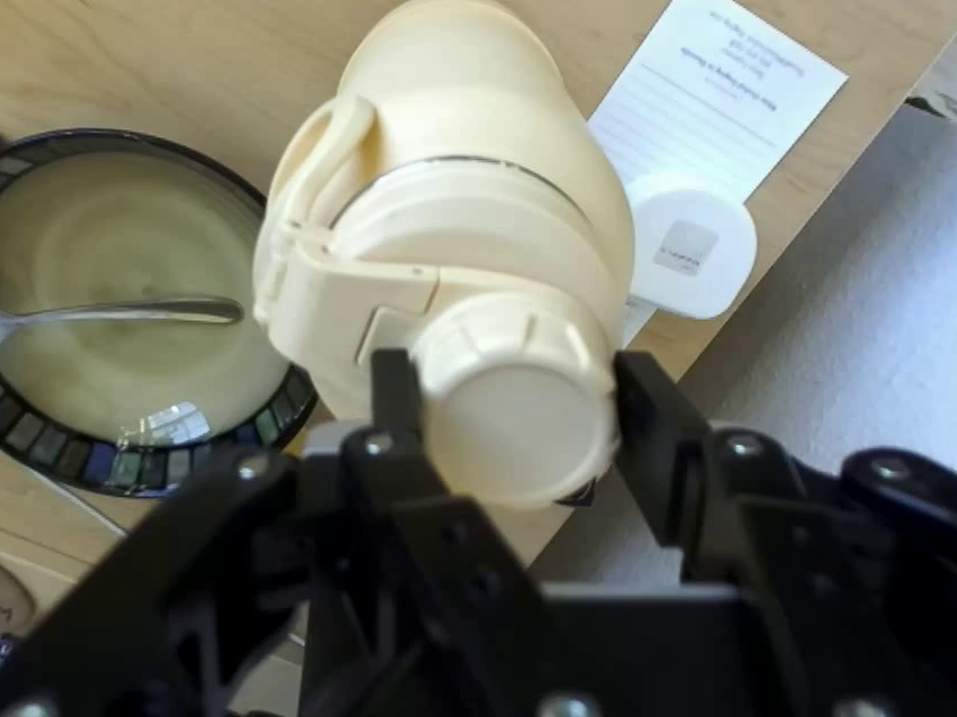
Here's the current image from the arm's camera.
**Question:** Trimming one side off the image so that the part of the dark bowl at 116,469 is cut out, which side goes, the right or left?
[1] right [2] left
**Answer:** 2

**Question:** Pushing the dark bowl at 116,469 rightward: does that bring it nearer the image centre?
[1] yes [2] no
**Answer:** 1

